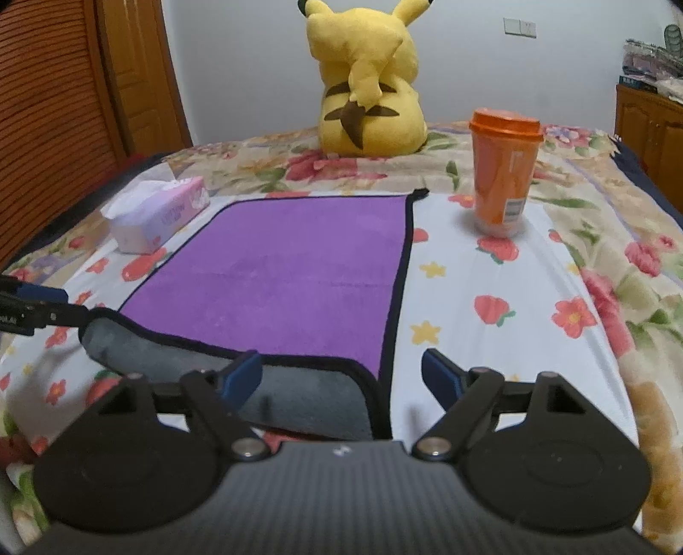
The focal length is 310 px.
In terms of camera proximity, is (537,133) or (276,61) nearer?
(537,133)

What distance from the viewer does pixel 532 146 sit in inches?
9.88

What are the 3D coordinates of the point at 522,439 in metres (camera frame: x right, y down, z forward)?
(0.037, 0.033, 0.052)

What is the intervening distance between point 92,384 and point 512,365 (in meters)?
0.35

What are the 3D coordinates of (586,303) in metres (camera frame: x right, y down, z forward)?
(0.222, 0.022, 0.226)

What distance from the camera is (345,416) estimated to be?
0.16 meters

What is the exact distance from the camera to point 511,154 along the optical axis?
0.26 m

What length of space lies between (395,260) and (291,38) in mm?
1613

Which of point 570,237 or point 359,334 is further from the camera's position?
point 570,237

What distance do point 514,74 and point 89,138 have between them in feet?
5.87

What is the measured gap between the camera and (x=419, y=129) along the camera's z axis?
62.4 cm

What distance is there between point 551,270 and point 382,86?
0.50 metres

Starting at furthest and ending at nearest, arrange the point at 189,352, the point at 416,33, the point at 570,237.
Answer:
the point at 416,33 > the point at 570,237 > the point at 189,352

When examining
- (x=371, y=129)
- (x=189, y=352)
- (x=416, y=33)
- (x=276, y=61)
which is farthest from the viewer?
(x=276, y=61)

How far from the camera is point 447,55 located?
1.19 m

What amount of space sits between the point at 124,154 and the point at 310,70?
105.8 cm

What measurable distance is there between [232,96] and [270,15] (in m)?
0.54

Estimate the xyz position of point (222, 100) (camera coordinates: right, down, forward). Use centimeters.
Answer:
(-72.2, -106.9, 157.3)

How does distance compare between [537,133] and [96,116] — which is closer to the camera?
[537,133]

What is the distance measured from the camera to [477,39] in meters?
1.09

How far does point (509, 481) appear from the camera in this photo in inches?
1.63

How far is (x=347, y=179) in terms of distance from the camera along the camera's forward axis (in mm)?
565

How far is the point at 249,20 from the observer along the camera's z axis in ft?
4.04
